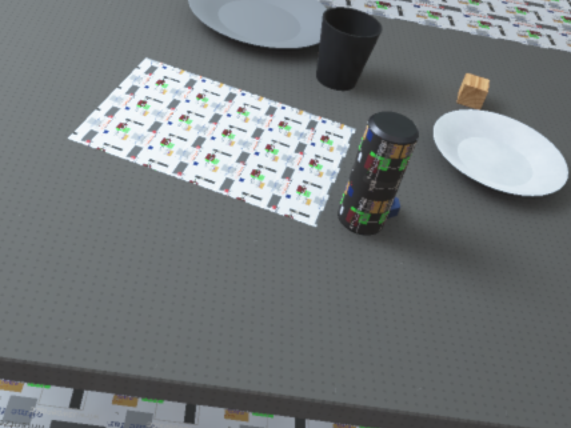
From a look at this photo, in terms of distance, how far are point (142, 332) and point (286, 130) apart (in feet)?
1.214

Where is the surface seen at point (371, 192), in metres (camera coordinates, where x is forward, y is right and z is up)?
(0.785, 0.089, 0.022)

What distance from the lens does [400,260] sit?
81.2cm

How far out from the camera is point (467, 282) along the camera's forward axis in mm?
808

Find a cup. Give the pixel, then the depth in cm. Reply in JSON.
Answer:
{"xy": [344, 48], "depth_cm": 99.1}

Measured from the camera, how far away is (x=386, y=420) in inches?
26.58

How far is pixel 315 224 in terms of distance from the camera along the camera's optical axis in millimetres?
826

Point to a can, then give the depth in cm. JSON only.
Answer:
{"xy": [378, 172], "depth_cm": 76.8}

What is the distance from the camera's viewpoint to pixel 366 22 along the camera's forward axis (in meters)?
1.037

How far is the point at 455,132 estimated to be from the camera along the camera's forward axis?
1.007 meters

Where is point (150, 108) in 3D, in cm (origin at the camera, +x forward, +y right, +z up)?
(92.2, -16.7, 13.0)

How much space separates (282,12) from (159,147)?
416 millimetres

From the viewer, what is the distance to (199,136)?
0.900 meters

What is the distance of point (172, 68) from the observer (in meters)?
1.000

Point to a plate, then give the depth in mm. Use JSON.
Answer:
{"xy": [500, 152], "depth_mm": 1004}

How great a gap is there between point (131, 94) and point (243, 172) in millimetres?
191

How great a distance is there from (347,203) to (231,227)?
0.127 m
